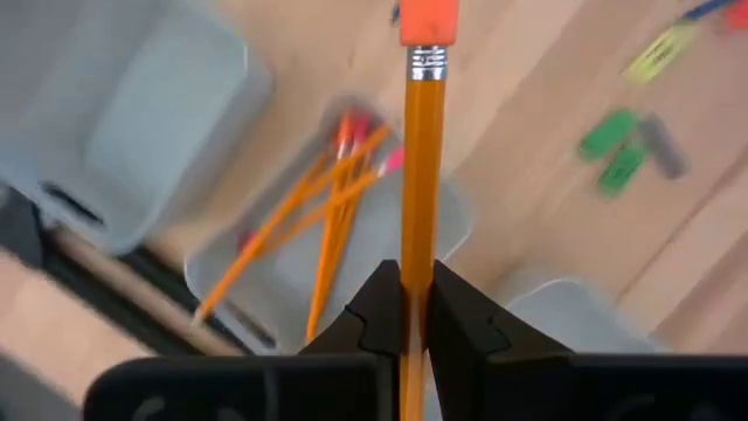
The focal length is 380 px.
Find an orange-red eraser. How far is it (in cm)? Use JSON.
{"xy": [429, 35], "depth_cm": 7.2}
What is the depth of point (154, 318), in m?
0.374
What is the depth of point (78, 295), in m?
0.361
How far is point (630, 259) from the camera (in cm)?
34.0
